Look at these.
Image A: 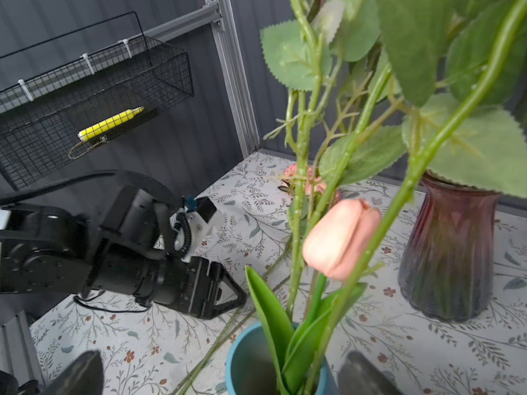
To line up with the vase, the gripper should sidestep right.
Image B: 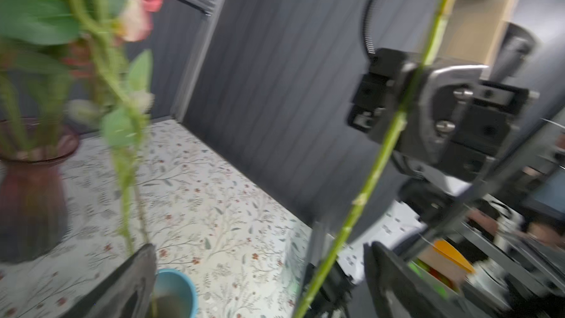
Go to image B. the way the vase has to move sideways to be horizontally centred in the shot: right.
